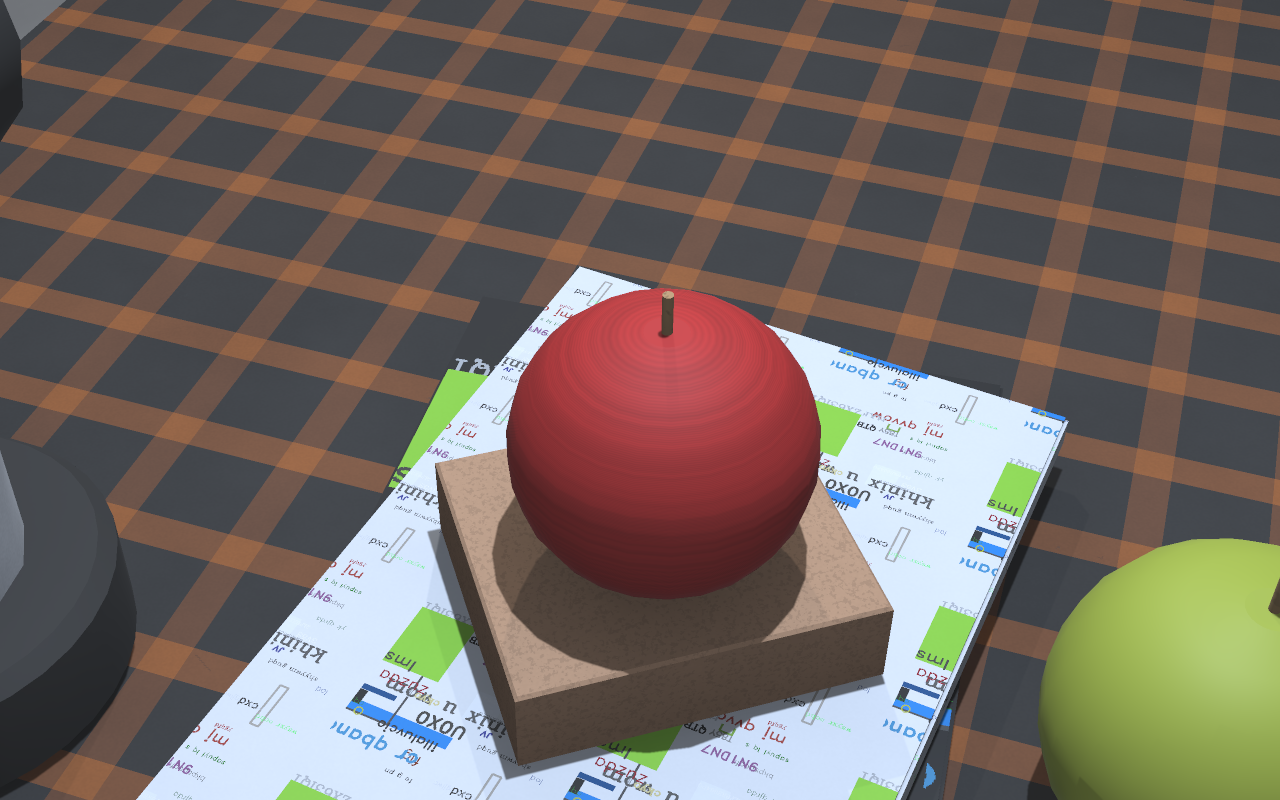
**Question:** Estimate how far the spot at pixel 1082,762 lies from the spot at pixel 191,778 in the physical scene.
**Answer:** Roughly 197mm in a straight line.

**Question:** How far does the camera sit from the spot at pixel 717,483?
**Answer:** I'd say 366mm.

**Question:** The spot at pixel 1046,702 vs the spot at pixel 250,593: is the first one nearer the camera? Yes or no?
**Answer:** yes

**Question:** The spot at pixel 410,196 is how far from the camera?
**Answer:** It's roughly 602mm from the lens.

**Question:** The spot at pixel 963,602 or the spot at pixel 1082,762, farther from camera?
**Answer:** Probably the spot at pixel 963,602.

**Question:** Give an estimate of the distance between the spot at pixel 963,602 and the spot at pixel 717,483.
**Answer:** I'd say 104mm.

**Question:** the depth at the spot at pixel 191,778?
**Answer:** 399mm.

